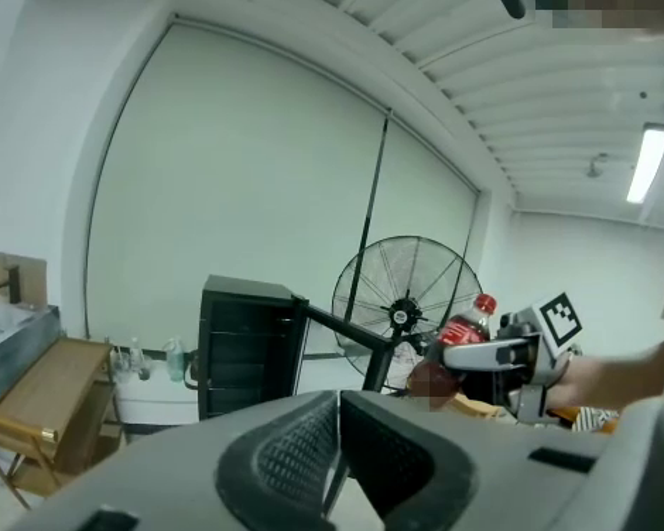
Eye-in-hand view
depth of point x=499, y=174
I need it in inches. Close to 90.1in.
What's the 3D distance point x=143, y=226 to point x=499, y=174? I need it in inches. It's about 143.1in.
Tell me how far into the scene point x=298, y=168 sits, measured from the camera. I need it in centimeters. Estimated at 135.1cm.
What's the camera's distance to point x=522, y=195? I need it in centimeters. Somewhere near 261.7cm.
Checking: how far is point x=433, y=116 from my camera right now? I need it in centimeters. Point x=433, y=116 sits about 161.5cm away.
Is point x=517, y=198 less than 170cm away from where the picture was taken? no
